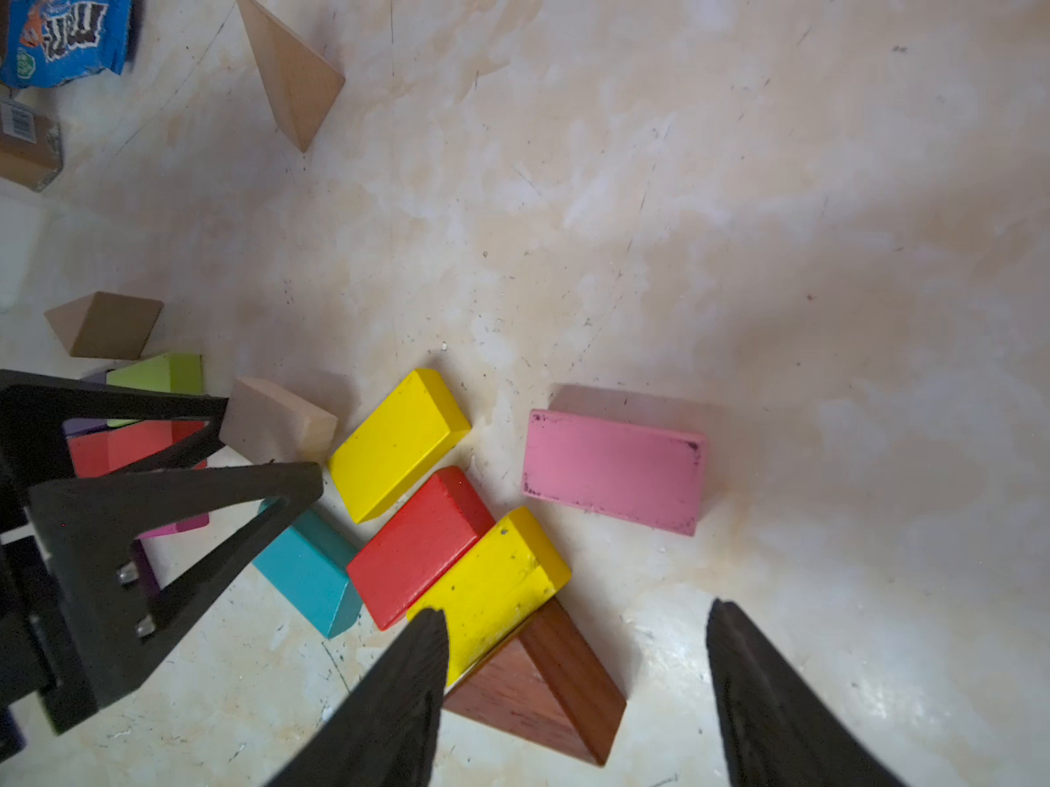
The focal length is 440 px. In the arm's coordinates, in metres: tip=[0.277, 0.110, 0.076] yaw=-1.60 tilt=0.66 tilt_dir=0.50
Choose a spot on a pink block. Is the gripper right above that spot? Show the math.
Pink block: pixel (627, 471)
Where the gripper would land: (647, 547)
Gap right in the image ≈ -0.002 m
Gap up in the image ≈ 0.027 m
Image right, in the arm's axes = (cos(yaw), sin(yaw)) = (cos(-1.60), sin(-1.60)) = (-0.029, -1.000)
Image up, in the arm's axes = (-sin(yaw), cos(yaw)) = (1.000, -0.029)
Move = gap right · image right + gap up · image up = -0.002 · (-0.029, -1.000) + 0.027 · (1.000, -0.029) = (0.027, 0.001) m
Target = tip + move = (0.277, 0.110) + (0.027, 0.001) = (0.304, 0.111) m
Length of the move = √(0.027² + 0.001²) = 0.027 m
Lined up (within 0.02 m)? 0.027 ≥ 0.02, so no
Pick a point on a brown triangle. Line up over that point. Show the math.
Brown triangle: pixel (540, 690)
Where the gripper would land: (647, 547)
Gap right in the image ≈ -0.027 m
Gap up in the image ≈ -0.036 m
Image right, in the arm's axes = (cos(yaw), sin(yaw)) = (cos(-1.60), sin(-1.60)) = (-0.029, -1.000)
Image up, in the arm's axes = (-sin(yaw), cos(yaw)) = (1.000, -0.029)
Move = gap right · image right + gap up · image up = -0.027 · (-0.029, -1.000) + (-0.036) · (1.000, -0.029) = (-0.035, 0.028) m
Target = tip + move = (0.277, 0.110) + (-0.035, 0.028) = (0.242, 0.138) m
Length of the move = √((-0.035)² + 0.028²) = 0.045 m
Already lined up (within 0.02 m)? 0.045 ≥ 0.02, so no
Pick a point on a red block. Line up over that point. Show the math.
Red block: pixel (443, 517)
Where the gripper would land: (647, 547)
Gap right in the image ≈ -0.075 m
Gap up in the image ≈ 0.007 m
Image right, in the arm's axes = (cos(yaw), sin(yaw)) = (cos(-1.60), sin(-1.60)) = (-0.029, -1.000)
Image up, in the arm's axes = (-sin(yaw), cos(yaw)) = (1.000, -0.029)
Move = gap right · image right + gap up · image up = -0.075 · (-0.029, -1.000) + 0.007 · (1.000, -0.029) = (0.009, 0.075) m
Target = tip + move = (0.277, 0.110) + (0.009, 0.075) = (0.286, 0.185) m
Length of the move = √(0.009² + 0.075²) = 0.076 m
Already lined up (within 0.02 m)? 0.076 ≥ 0.02, so no
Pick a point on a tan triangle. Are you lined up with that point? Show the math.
Tan triangle: pixel (304, 83)
Where the gripper would land: (647, 547)
Gap right in the image ≈ -0.154 m
Gap up in the image ≈ 0.188 m
Image right, in the arm's axes = (cos(yaw), sin(yaw)) = (cos(-1.60), sin(-1.60)) = (-0.029, -1.000)
Image up, in the arm's axes = (-sin(yaw), cos(yaw)) = (1.000, -0.029)
Move = gap right · image right + gap up · image up = -0.154 · (-0.029, -1.000) + 0.188 · (1.000, -0.029) = (0.192, 0.149) m
Target = tip + move = (0.277, 0.110) + (0.192, 0.149) = (0.469, 0.259) m
Length of the move = √(0.192² + 0.149²) = 0.243 m
Lined up (within 0.02 m)? 0.243 ≥ 0.02, so no
